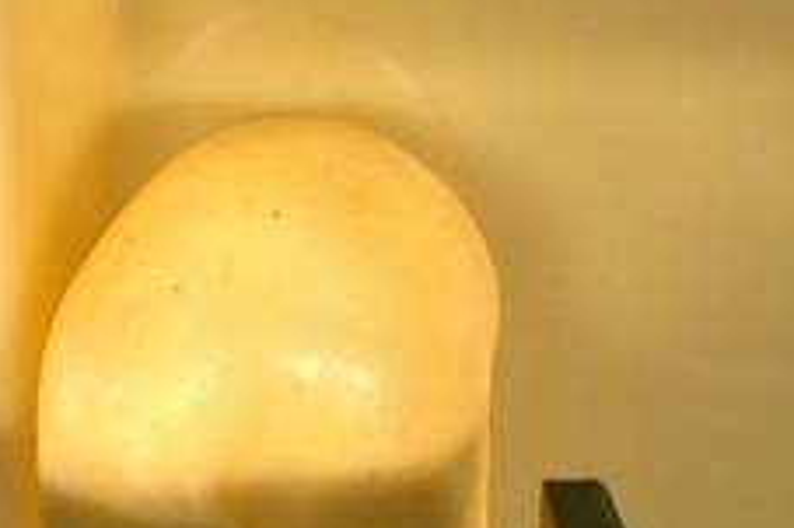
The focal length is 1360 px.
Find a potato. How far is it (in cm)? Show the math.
Pixel: (267, 386)
Opposite edges: (36, 473), (487, 496)
Size in the image = √((487 - 36)² + (496 - 473)²) = 452 px
Real size ≈ 5.3 cm
Distance = focal length · real size / size in the image = 1360 · 5.3 / 452 = 15.9 cm
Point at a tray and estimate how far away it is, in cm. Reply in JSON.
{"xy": [771, 106], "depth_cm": 18.8}
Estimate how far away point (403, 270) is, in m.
0.155
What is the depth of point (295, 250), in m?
0.150
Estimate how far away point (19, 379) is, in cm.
16.8
